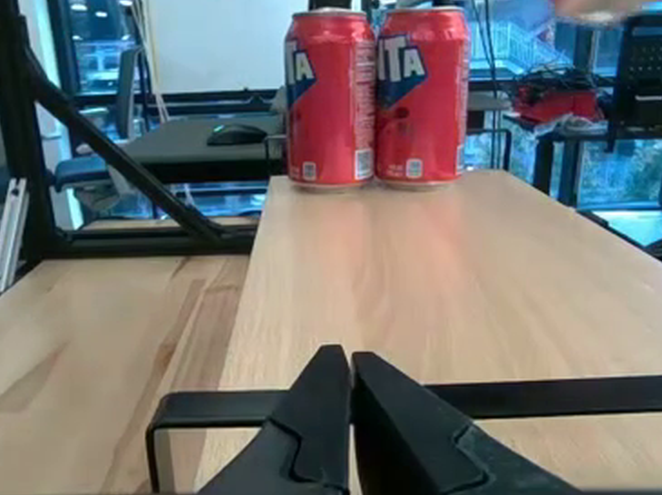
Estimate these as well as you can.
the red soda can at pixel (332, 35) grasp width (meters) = 0.060
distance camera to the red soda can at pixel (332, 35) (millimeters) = 385
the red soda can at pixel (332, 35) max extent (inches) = 4.7
